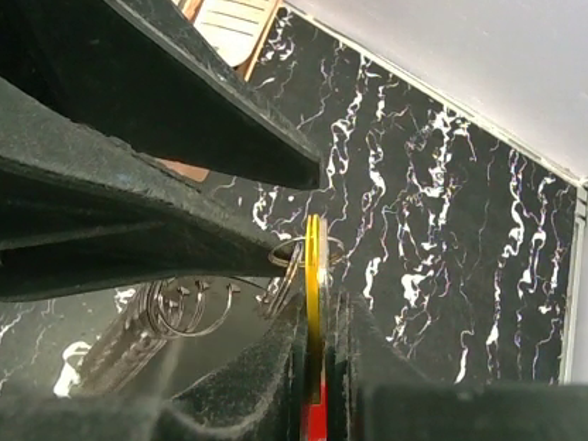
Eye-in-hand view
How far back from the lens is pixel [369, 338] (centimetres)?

It's about 10.6 cm away.

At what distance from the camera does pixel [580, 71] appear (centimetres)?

It's 69.7 cm away.

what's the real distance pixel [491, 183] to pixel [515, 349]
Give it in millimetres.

Around 232 mm, point to point.

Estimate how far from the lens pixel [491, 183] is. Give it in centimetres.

75.2 cm.

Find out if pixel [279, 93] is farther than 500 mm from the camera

yes

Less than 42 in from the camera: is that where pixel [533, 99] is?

yes

